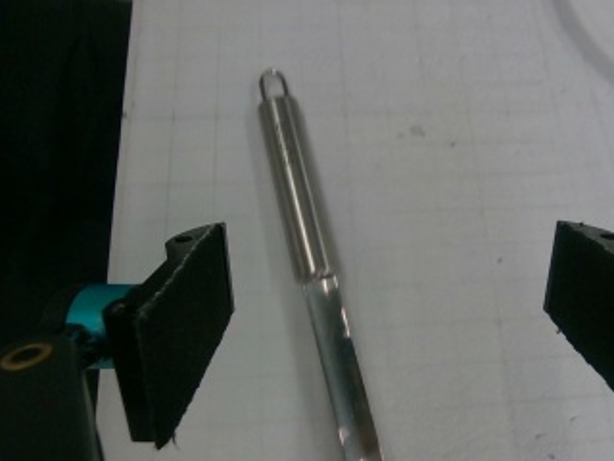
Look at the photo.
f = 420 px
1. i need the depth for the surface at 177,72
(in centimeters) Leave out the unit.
24.2
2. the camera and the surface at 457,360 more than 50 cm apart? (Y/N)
N
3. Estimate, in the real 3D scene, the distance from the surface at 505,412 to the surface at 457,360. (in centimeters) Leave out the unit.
3.2
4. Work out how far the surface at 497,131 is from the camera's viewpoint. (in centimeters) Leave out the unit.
22.7
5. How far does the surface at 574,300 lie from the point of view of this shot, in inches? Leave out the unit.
3.3
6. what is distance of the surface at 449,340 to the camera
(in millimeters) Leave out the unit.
197
